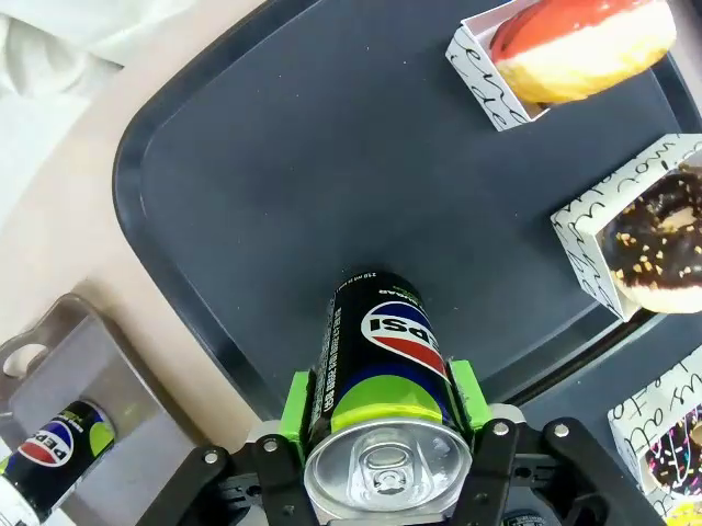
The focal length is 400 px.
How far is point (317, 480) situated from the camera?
0.11 metres

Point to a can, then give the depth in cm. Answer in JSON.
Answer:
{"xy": [378, 378], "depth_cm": 11.7}

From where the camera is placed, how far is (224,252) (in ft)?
0.74

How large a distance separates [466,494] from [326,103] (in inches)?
7.38

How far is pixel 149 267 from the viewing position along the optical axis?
0.735ft

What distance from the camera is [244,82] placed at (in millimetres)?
198

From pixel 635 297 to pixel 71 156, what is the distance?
1.125 feet

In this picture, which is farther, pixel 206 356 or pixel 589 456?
pixel 206 356

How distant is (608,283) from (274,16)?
0.719 feet

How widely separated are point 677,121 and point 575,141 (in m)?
0.08

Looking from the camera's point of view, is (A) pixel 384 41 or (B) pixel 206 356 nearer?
(A) pixel 384 41

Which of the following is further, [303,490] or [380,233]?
[380,233]

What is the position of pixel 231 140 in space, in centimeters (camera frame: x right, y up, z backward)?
(-6.6, 7.1, -20.7)

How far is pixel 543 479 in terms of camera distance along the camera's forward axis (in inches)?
3.47

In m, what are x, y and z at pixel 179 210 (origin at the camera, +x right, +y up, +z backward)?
(-0.102, 0.034, -0.221)

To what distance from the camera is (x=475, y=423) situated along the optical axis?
104 mm

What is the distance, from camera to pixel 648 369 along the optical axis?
8.66 inches

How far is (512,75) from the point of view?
4.97 inches
